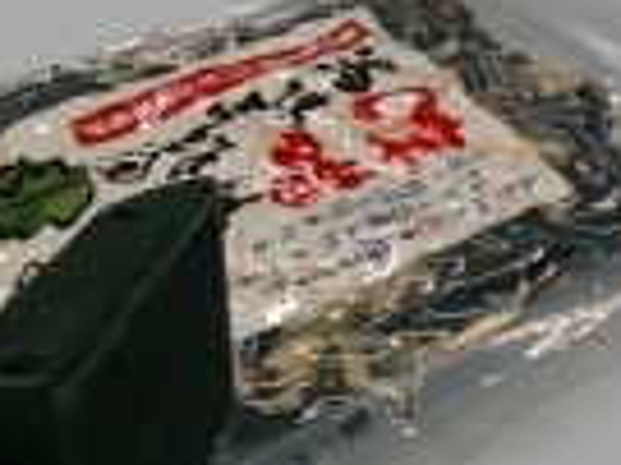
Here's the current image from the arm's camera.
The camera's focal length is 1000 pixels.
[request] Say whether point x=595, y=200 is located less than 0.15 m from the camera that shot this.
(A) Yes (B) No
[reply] B
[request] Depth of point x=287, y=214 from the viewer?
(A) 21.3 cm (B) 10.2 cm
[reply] A
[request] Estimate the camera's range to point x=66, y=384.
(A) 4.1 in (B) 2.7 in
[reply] B
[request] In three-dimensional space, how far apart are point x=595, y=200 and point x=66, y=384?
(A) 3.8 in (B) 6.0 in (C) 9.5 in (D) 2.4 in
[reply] B
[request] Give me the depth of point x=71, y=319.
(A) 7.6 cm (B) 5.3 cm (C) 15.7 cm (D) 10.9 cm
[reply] A
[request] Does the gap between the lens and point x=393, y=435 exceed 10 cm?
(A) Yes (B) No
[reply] A
